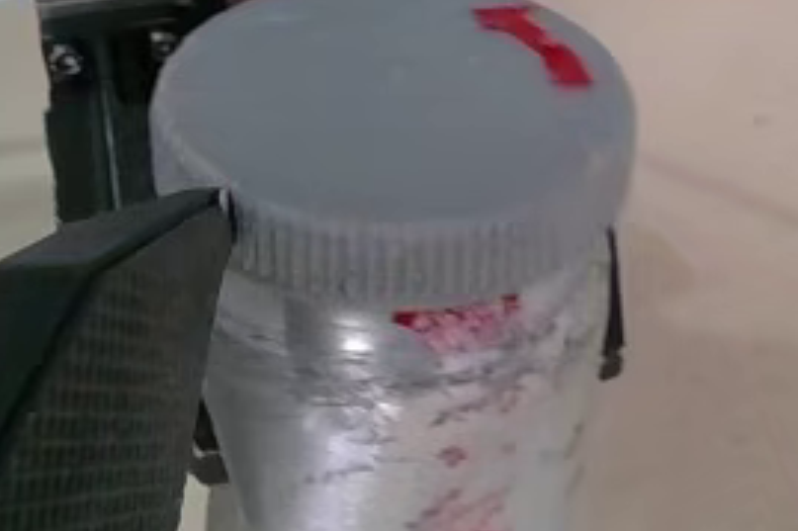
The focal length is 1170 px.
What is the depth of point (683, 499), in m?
0.266
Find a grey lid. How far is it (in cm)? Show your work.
Position in the image: (416, 155)
Endpoints: (155, 142), (633, 142)
Apparent size = 633 - 155 = 478 px
Actual size ≈ 4.7 cm
Distance from the camera = focal length × actual size / apparent size = 1170 × 4.7 / 478 = 11.5 cm
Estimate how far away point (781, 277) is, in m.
0.320
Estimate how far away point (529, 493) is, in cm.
12.7
